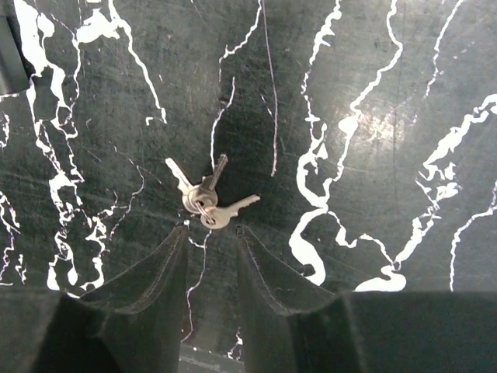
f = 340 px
How far forward until the jaws are level with the key @ (216,219) in centimetres?
1.8 centimeters in the pointing direction.

